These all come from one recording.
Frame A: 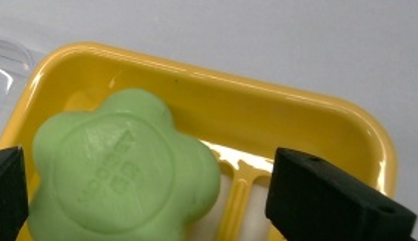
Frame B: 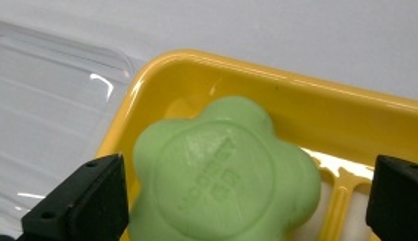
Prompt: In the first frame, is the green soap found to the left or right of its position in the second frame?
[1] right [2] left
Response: [2] left

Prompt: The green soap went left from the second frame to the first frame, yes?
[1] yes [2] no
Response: [1] yes

